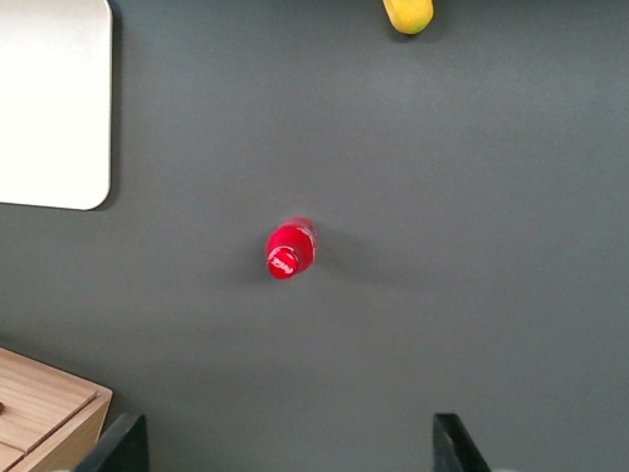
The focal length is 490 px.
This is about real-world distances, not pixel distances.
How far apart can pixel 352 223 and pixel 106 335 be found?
359 mm

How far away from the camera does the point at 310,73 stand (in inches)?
23.20

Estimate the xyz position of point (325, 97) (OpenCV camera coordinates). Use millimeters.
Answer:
(13, -167, 592)

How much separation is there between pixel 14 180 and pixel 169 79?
9.41 inches

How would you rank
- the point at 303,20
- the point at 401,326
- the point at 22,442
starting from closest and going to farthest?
1. the point at 22,442
2. the point at 303,20
3. the point at 401,326

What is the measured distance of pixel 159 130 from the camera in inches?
23.77

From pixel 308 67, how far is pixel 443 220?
0.816 ft

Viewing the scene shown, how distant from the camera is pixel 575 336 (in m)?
0.617

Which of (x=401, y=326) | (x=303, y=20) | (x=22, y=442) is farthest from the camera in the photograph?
(x=401, y=326)

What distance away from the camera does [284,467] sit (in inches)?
25.72

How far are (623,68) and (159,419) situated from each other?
0.736 metres

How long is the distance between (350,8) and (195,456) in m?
0.614

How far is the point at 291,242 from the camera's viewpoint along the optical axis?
1.559 ft

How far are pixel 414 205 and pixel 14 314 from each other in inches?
21.48

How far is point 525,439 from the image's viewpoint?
0.636m

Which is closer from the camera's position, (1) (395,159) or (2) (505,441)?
(1) (395,159)

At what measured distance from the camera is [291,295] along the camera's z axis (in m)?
0.623

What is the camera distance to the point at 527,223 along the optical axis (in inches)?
23.70

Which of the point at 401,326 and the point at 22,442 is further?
the point at 401,326

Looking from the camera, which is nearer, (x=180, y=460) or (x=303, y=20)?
(x=303, y=20)

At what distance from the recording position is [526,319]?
616mm

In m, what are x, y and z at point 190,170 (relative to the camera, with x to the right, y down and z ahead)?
(-0.154, -0.081, 0.608)

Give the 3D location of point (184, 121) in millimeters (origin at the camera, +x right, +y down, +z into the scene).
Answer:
(-160, -140, 601)
